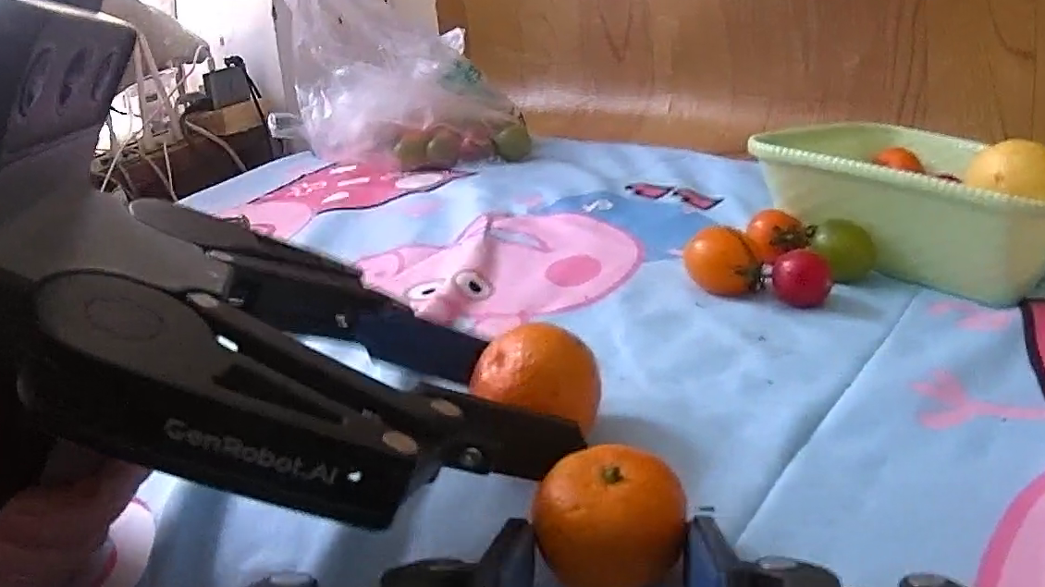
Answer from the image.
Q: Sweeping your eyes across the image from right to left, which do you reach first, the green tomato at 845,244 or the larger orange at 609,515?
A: the green tomato
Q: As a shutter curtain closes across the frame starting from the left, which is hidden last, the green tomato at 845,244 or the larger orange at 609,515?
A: the green tomato
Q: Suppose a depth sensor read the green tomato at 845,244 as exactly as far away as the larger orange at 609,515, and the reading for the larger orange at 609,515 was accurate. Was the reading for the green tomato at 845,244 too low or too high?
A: too low
